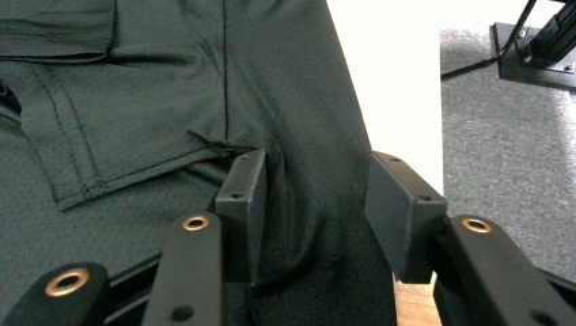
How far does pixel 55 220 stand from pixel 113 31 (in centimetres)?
11.2

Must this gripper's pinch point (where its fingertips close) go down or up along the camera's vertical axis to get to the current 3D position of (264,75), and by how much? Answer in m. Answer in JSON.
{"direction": "up", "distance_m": 0.048}

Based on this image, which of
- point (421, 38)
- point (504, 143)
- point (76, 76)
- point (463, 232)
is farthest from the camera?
point (504, 143)

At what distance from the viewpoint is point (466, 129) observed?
0.94 m

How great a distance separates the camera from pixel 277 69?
14.2 centimetres

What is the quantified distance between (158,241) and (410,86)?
0.425ft

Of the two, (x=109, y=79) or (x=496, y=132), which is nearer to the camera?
(x=109, y=79)

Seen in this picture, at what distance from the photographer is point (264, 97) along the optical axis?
132 mm

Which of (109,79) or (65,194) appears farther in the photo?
(109,79)

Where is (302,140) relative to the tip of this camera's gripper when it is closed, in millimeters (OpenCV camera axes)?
(-3, -15, 3)

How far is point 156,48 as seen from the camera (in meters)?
0.15

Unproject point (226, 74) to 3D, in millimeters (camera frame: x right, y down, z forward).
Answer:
(-29, -43, 142)

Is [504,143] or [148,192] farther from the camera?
[504,143]

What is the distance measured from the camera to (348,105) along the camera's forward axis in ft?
0.41

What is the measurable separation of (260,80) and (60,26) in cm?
11.7

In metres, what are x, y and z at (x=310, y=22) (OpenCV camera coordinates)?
(0.013, -0.077, 0.161)

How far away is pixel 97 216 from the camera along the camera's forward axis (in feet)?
0.32

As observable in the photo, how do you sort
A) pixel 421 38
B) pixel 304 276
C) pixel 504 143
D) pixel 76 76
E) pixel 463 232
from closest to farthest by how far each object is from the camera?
pixel 463 232 < pixel 304 276 < pixel 76 76 < pixel 421 38 < pixel 504 143

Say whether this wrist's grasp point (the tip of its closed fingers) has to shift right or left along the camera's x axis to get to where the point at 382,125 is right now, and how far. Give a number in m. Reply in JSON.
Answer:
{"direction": "right", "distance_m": 0.033}

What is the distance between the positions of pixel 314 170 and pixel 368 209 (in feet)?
0.08

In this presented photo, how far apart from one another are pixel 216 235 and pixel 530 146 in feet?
3.76

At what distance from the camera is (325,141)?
0.12m

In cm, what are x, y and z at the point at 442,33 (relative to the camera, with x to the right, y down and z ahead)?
(60.8, -50.9, 115.3)

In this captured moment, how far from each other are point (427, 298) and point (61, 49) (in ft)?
0.62

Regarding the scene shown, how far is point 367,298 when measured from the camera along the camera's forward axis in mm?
87

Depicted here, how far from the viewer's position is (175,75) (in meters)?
0.14

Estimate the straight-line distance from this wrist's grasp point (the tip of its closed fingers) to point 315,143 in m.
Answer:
0.01
